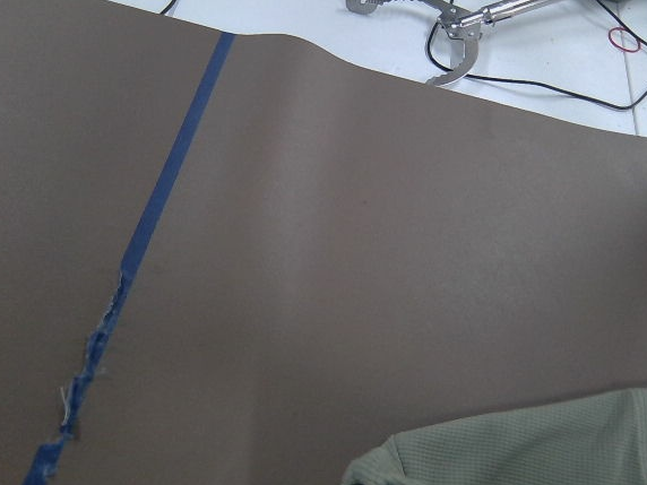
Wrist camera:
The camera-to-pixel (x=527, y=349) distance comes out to 12 inches.
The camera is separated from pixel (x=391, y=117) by 14 inches.
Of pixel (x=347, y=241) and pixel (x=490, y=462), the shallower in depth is pixel (x=490, y=462).
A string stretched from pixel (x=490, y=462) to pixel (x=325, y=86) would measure 10 inches.
